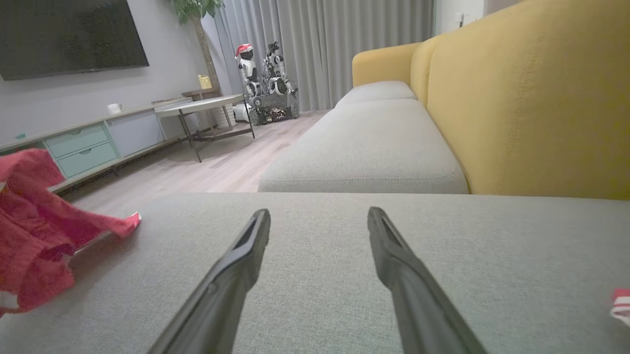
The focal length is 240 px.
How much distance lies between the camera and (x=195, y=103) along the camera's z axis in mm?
2310

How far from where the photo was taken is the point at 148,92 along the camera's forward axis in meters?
2.519

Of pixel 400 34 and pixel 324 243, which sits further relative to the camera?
pixel 400 34

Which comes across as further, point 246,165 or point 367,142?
point 246,165

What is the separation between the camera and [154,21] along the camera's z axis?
2.551m

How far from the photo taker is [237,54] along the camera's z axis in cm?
343.4

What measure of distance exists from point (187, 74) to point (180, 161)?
150.4 centimetres

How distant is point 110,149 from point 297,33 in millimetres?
2739

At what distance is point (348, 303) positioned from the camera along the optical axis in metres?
0.239

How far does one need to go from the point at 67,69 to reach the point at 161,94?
0.949m

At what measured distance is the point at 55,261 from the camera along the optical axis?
33.5 centimetres

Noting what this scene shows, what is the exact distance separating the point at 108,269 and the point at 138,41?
2985 millimetres

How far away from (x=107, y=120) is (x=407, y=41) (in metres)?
3.379

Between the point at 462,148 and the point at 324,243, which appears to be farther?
the point at 462,148

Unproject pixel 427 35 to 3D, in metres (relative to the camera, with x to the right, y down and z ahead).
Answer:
(1.398, -2.026, 2.974)

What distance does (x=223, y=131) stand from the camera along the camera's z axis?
316.9 centimetres

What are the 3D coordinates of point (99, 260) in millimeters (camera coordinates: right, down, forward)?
(-348, 102, 378)

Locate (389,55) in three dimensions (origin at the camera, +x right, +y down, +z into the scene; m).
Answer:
(0.750, -1.444, 2.455)

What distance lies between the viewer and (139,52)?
2.354 meters

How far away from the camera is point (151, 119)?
89.70 inches

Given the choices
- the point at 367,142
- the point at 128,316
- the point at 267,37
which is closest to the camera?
the point at 128,316

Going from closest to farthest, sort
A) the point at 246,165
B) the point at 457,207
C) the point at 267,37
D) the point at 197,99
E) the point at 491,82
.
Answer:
the point at 457,207, the point at 491,82, the point at 246,165, the point at 197,99, the point at 267,37
